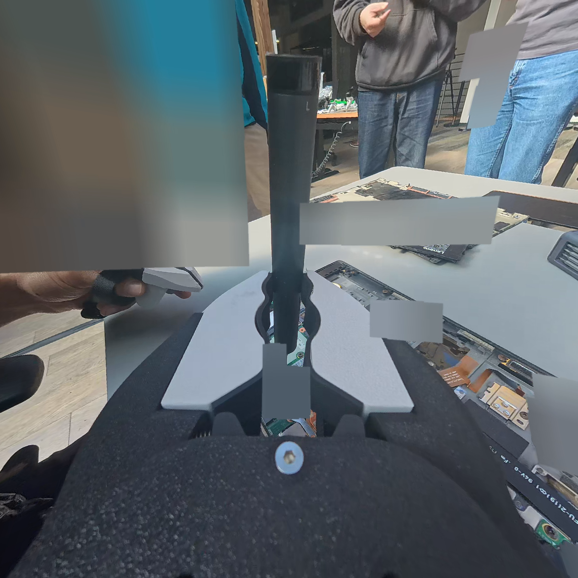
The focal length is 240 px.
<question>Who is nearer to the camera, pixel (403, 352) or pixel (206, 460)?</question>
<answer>pixel (206, 460)</answer>
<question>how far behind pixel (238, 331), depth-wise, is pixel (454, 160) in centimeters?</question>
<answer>303.0</answer>
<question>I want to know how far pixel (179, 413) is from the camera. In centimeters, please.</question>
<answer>6.1</answer>
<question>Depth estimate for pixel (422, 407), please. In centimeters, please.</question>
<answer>6.3</answer>
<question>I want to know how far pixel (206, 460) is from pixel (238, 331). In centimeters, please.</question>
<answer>4.2</answer>
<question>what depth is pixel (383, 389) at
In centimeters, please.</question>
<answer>6.8</answer>
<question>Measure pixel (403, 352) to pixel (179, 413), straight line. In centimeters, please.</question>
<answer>6.8</answer>
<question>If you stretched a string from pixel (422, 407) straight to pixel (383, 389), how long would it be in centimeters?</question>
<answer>1.0</answer>
